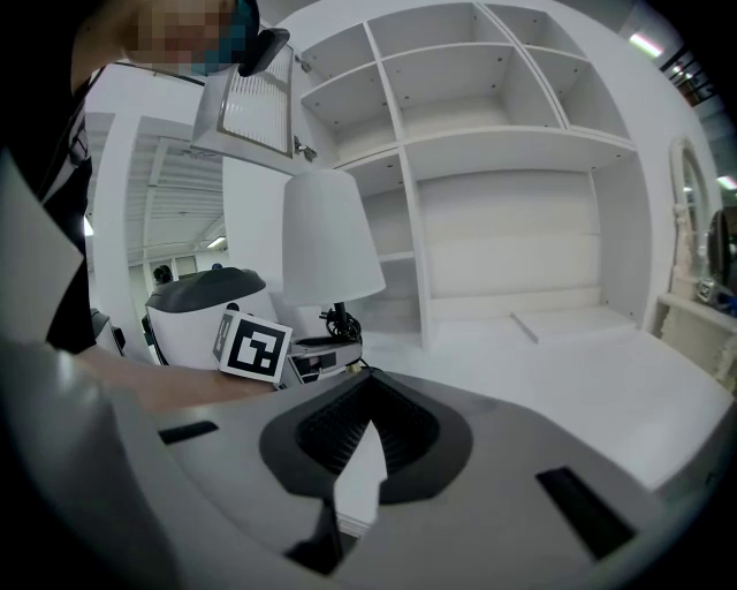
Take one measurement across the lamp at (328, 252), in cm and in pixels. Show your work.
True size: about 12.7 cm
Edges: (282, 255), (374, 250)
Size in pixels = sqrt((374 - 282)^2 + (255 - 250)^2) = 92 px
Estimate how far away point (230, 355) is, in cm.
13.3
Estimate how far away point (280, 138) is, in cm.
34.1
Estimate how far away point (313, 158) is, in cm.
46.4
